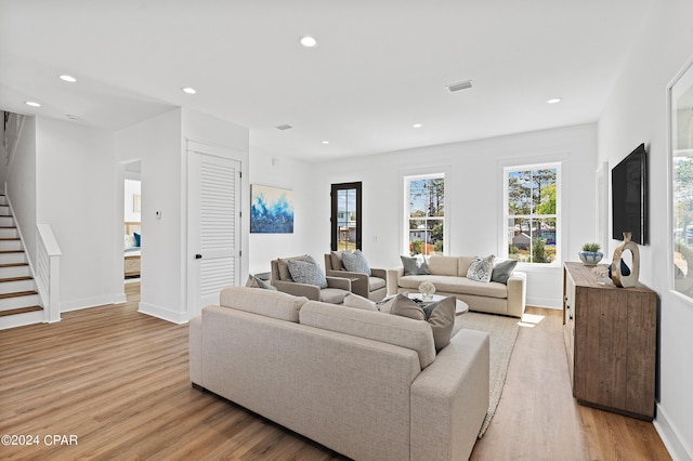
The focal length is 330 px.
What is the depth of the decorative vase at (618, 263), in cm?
227.9
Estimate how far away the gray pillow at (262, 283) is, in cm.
276.8
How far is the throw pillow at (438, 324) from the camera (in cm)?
185.9
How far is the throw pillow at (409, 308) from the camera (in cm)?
186.5
